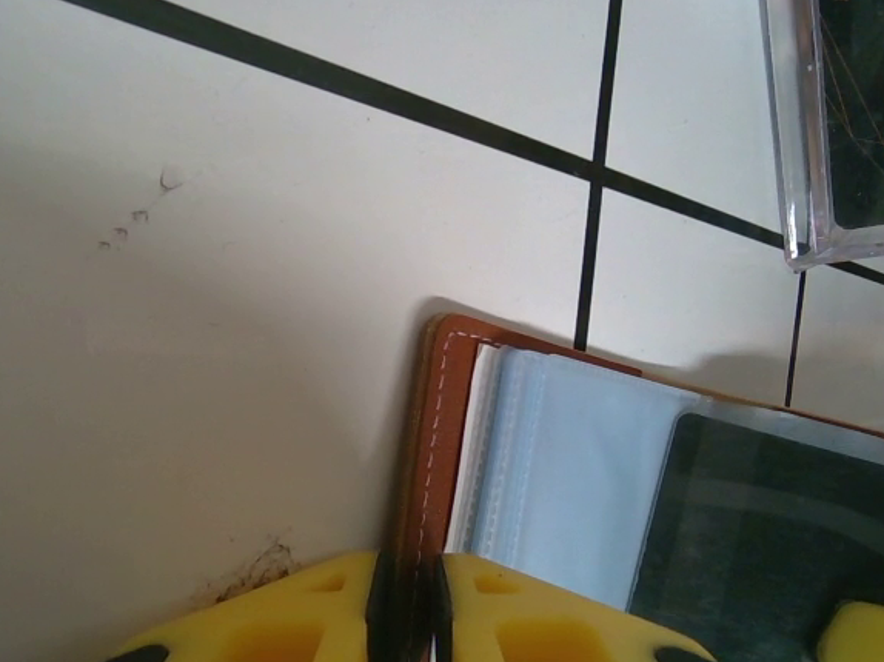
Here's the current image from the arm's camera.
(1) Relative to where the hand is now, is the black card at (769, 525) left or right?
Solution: right
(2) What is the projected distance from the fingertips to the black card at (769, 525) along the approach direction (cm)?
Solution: 3.9
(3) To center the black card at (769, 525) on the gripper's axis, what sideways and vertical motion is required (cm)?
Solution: 8.3 to the right, then 2.4 down
